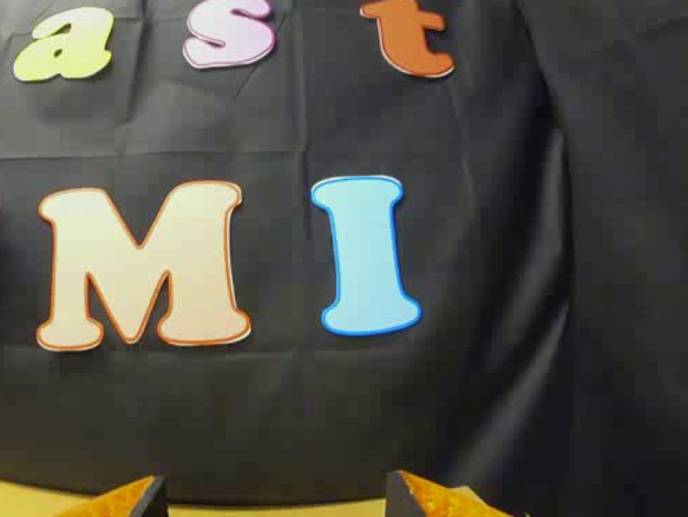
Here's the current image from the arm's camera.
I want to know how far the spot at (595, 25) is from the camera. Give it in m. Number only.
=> 0.789
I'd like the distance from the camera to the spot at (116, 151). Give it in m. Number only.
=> 0.739
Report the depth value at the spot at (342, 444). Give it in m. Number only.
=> 0.694
